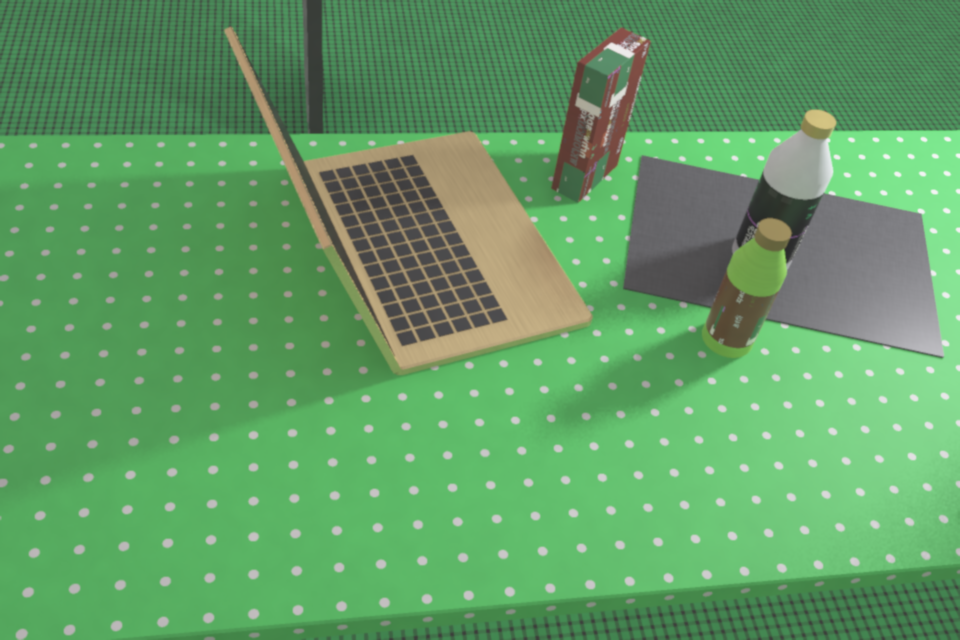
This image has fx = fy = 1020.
Measured point to point, the laptop near column 428, row 244 and point column 119, row 464 are 379 mm apart.
Seen from the camera, of the bottle near column 748, row 291 and point column 479, row 217 the further one is point column 479, row 217.
The laptop near column 428, row 244 sits 1061 mm from the camera.
Measured in 3D, the distance from the bottle near column 748, row 291 to the box near column 599, row 113 is 251 mm.
Looking through the camera, the box near column 599, row 113 is about 1056 mm away.
The camera sees point column 433, row 159 at a depth of 1154 mm.
Between point column 325, row 369 and point column 837, row 192, the one that comes first in depth is point column 325, row 369.
The distance between the lens and point column 793, row 231 is 1051 mm.
